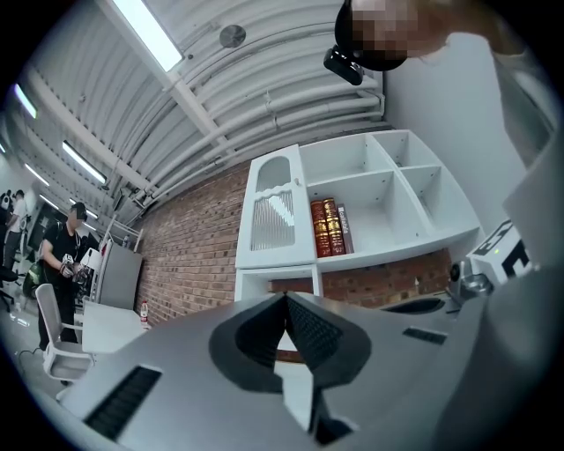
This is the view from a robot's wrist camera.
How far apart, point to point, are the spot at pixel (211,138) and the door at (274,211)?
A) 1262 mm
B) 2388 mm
A
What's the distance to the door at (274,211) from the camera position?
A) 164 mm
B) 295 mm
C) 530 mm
C
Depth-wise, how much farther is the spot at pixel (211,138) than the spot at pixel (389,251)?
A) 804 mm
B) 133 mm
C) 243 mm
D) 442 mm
A
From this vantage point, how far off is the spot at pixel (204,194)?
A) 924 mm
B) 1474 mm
B
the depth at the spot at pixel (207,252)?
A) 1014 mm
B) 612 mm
A
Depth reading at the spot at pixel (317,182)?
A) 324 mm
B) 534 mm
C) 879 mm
B
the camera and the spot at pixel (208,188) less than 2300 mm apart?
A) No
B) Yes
B
